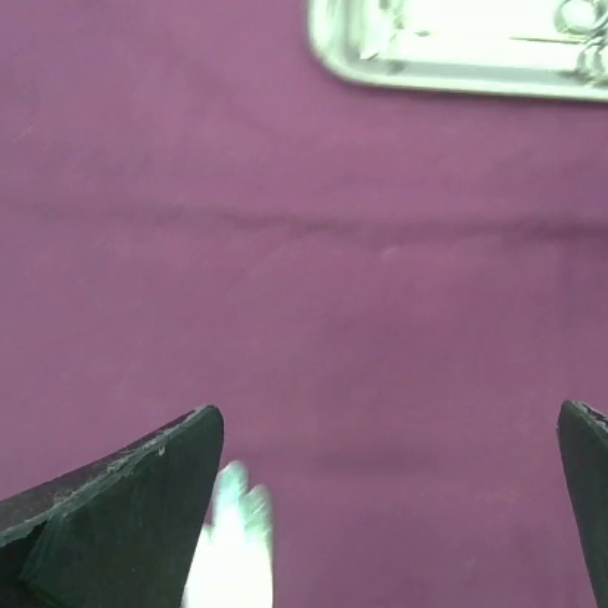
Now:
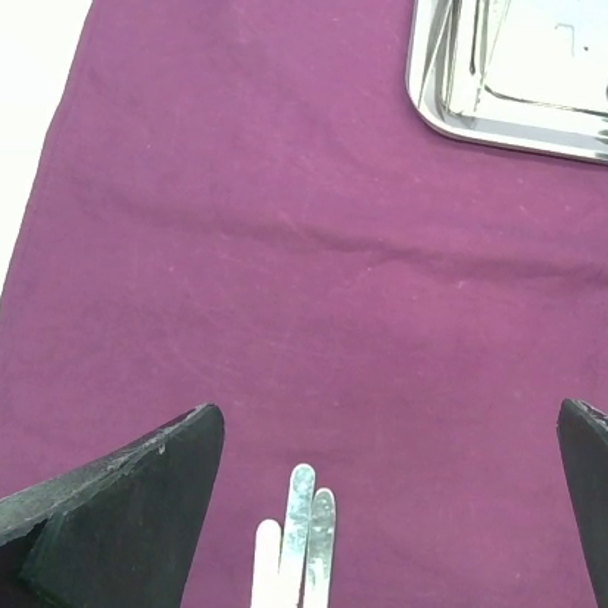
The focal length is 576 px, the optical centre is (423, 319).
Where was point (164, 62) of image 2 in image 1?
[34, 33]
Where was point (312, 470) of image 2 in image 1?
[245, 466]
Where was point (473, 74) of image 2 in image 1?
[384, 10]
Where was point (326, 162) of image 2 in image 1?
[228, 130]
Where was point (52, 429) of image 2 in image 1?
out of view
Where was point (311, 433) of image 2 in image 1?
[236, 432]
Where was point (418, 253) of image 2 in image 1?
[339, 222]
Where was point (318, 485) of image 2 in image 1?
[252, 482]
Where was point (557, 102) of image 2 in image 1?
[485, 32]
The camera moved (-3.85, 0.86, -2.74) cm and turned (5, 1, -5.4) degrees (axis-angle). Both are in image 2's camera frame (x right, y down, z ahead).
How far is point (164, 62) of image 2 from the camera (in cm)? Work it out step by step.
In image 1: (34, 33)
Lens distortion: small
With the camera's turn undone = (34, 33) rotated by (-5, -1, 5.4) degrees = (61, 56)
Shift in x = 61 - 164 = -103 px
Pixels from centre = 61 - 423 = -362 px
Depth = (focal length * move right - pixels from centre * move ahead) / shift = (576 * (-3.85) - (-362) * (-2.74)) / (-103) = (-2217.6 - 991.88) / (-103) = -3209.48 / (-103) = 31.2 cm
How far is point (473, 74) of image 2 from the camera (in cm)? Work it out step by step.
In image 1: (384, 10)
Lens distortion: small
With the camera's turn undone = (384, 10) rotated by (-5, -1, 5.4) degrees = (402, 69)
Shift in x = 402 - 473 = -71 px
Pixels from centre = 402 - 423 = -21 px
Depth = (focal length * move right - pixels from centre * move ahead) / shift = (576 * (-3.85) - (-21) * (-2.74)) / (-71) = (-2217.6 - 57.54) / (-71) = -2275.14 / (-71) = 32.0 cm
